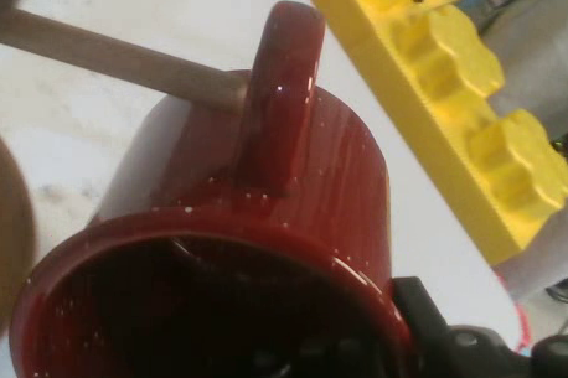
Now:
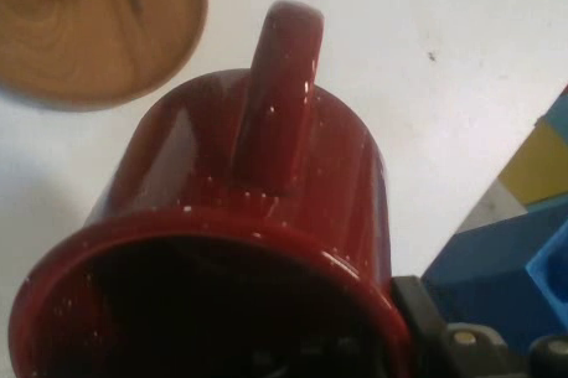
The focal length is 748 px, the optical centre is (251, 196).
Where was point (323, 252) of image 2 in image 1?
moved
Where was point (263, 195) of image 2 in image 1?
moved
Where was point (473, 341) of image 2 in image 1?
on the gripper
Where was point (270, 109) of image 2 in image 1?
moved
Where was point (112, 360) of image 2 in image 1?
moved
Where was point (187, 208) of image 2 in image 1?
moved
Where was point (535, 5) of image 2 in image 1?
hidden
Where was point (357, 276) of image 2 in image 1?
moved
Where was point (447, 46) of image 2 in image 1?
hidden
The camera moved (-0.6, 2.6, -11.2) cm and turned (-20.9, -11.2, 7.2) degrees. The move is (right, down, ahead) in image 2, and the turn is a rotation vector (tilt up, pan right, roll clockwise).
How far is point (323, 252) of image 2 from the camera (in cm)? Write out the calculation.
In image 1: it moved, so can't triangulate
Estimated depth ≈ 13.8 cm
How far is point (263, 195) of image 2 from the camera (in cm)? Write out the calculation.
In image 1: it moved, so can't triangulate
Estimated depth ≈ 14.4 cm
